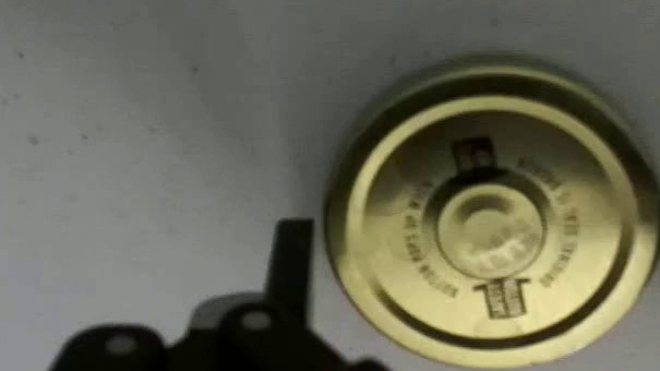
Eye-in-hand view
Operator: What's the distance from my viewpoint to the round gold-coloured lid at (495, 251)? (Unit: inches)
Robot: 6.1
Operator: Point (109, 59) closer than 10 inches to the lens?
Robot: Yep.
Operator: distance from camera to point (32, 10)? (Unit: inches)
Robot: 6.4
